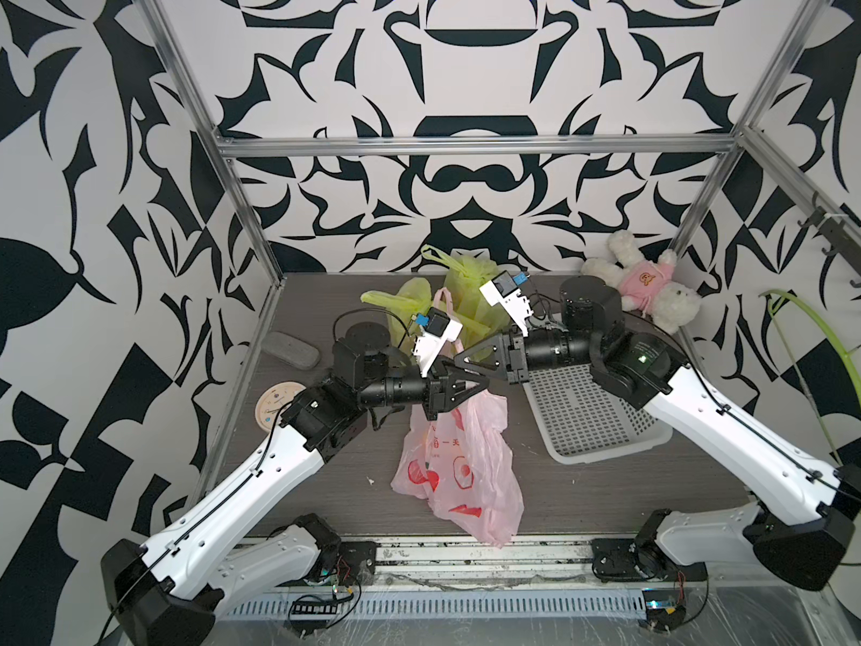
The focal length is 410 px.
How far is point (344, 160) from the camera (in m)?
0.99
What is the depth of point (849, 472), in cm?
41.2
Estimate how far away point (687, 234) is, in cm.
113.2
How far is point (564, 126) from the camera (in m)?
0.93
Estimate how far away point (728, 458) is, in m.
0.44
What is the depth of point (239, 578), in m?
0.50
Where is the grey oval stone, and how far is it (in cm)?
(302, 355), 100.8 cm
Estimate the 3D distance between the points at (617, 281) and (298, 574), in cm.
100.2
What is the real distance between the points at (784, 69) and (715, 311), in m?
0.53
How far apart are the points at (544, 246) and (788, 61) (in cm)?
63.5
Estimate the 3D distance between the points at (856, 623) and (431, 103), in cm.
123.9
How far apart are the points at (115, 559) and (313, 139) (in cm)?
85.1
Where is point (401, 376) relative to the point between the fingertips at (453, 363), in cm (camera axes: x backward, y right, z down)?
1.7, -7.2, 1.5
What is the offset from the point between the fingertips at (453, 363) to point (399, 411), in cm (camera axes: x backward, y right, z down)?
-3.2, -8.2, 7.5
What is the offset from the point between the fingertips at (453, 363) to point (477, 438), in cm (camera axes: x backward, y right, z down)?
-4.7, 3.6, 12.0
